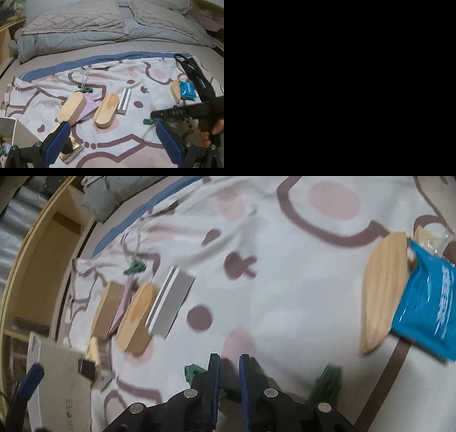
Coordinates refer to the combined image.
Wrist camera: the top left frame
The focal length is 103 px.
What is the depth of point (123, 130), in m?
0.218
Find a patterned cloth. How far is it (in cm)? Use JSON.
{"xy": [130, 145], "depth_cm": 19.1}
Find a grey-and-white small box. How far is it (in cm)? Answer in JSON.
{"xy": [124, 101], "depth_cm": 25.0}
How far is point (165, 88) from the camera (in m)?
0.305
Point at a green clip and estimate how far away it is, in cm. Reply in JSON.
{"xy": [84, 89], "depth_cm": 29.1}
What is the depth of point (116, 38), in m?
0.576
